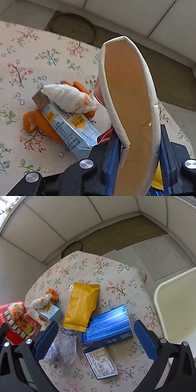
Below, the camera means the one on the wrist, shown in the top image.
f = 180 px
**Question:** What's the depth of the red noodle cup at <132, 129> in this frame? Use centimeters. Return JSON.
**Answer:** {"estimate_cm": 10.9}

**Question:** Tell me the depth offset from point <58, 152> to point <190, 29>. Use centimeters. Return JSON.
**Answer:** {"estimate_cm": 59.0}

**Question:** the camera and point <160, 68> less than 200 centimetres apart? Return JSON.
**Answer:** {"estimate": true}

